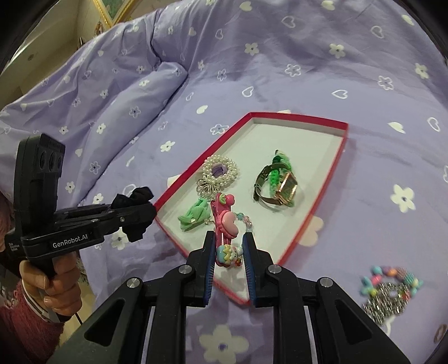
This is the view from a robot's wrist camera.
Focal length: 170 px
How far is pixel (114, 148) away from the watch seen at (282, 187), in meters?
0.581 meters
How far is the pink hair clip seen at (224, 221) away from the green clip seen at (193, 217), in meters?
0.118 meters
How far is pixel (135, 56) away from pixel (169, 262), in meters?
0.931 meters
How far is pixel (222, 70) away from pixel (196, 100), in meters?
0.135 meters
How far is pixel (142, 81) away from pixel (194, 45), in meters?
0.249 meters
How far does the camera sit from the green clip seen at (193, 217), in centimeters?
23.4 centimeters
